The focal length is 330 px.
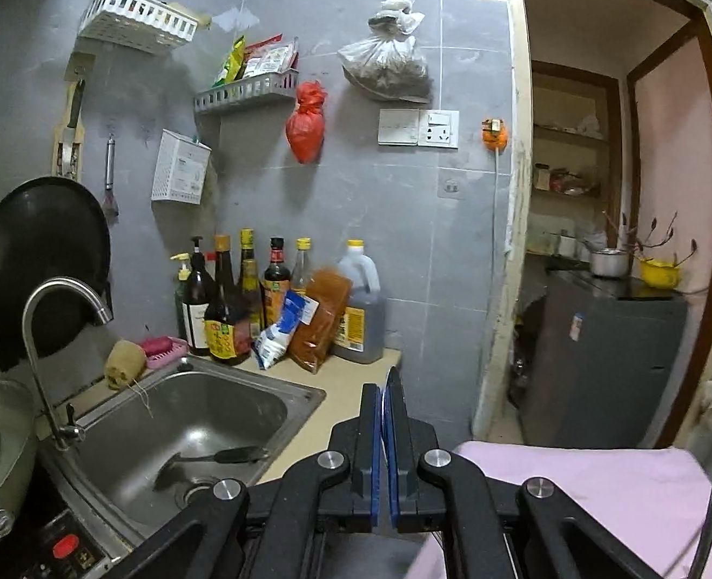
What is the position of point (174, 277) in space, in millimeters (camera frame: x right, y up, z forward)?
(-447, 36, 735)

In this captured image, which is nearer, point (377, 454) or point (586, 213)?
point (377, 454)

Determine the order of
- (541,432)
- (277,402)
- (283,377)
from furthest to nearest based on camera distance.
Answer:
(541,432), (283,377), (277,402)

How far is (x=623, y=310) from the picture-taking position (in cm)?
87.1

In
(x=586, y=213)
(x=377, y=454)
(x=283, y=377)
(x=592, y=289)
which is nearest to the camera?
(x=377, y=454)

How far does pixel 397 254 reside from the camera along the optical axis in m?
0.719

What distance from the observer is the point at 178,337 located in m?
0.748

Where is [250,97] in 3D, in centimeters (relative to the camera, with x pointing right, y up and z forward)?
(-24.4, 43.6, 64.0)

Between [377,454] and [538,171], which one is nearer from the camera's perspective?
[377,454]

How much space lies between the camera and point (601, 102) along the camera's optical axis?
1.383 meters

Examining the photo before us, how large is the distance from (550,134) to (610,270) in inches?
39.32

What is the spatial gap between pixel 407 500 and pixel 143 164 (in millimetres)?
786

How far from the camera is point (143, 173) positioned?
59.6cm

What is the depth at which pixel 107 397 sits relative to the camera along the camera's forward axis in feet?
1.545

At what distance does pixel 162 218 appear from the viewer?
67.7cm

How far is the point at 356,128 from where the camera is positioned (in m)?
0.684

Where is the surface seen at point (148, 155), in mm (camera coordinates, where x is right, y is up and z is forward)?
(-467, 303, 598)

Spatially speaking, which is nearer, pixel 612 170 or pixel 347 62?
pixel 347 62

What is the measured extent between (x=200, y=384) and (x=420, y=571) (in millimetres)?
549

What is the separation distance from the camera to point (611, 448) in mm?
973

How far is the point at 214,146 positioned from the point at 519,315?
1647mm

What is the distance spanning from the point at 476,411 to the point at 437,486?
0.771 meters

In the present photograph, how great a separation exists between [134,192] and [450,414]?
904mm
